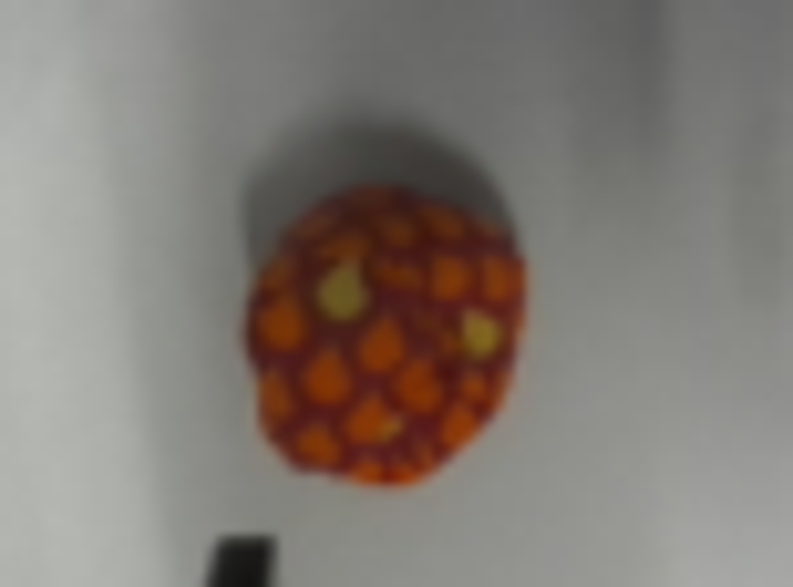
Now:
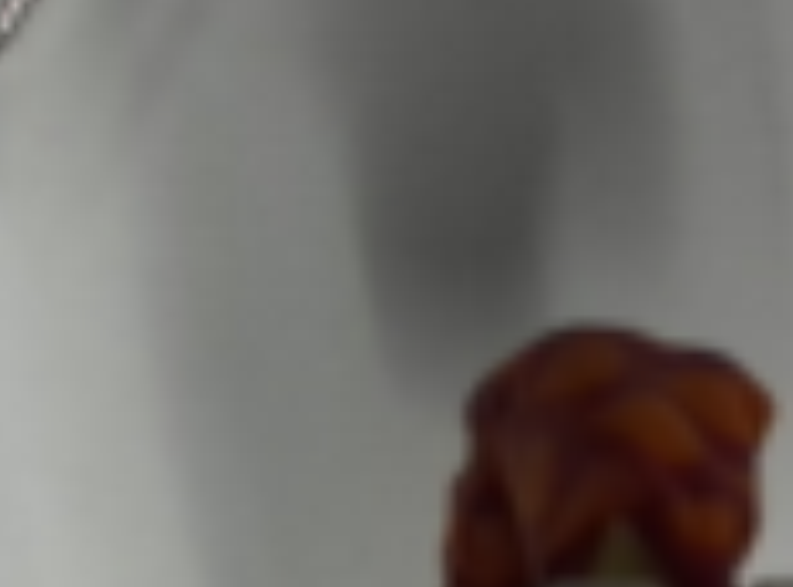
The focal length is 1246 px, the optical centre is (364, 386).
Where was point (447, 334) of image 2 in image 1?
hidden
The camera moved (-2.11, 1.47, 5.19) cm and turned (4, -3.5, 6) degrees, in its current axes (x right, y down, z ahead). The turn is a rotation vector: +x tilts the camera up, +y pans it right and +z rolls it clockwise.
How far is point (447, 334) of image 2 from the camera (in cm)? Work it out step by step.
Match in image 1: hidden, so can't triangulate
Estimated depth ≈ 27.6 cm
